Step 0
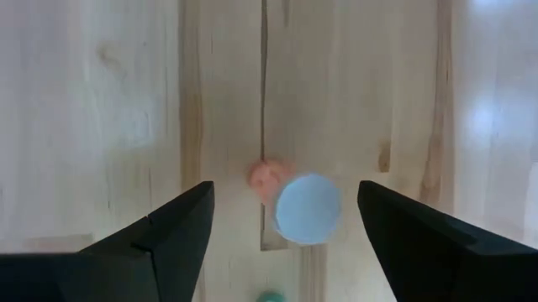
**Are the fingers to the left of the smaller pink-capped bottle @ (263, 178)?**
nope

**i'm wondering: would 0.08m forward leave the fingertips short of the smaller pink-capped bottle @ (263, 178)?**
nope

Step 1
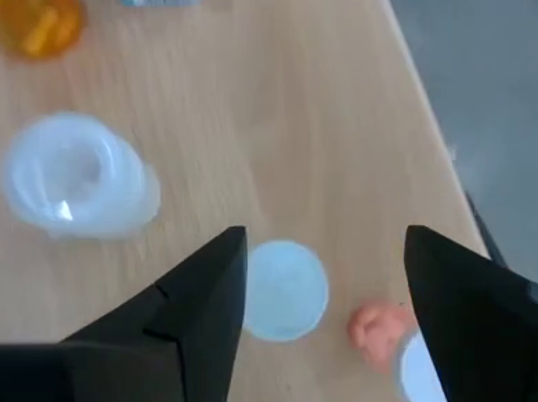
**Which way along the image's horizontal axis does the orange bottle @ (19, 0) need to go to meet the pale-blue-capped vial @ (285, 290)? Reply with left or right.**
right

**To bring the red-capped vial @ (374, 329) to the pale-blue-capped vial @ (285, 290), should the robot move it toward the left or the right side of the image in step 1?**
left

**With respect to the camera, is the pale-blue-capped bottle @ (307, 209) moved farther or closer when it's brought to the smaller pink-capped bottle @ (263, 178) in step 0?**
farther

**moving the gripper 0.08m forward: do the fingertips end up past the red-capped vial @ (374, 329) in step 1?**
yep

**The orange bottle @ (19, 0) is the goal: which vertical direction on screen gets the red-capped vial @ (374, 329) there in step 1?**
up

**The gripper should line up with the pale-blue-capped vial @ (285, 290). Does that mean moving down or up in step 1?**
down

